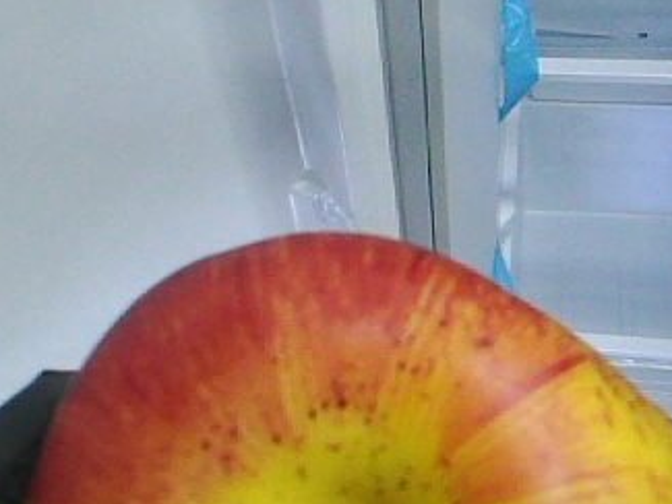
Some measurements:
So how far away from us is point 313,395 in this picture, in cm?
About 9.2 cm.
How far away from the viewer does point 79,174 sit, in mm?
About 441 mm.
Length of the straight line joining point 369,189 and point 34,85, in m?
Best guess: 0.174 m.
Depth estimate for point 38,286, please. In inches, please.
I'd estimate 18.7 in.
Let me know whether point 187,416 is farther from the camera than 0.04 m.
yep
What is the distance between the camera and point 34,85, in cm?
Roughly 39.6 cm from the viewpoint.
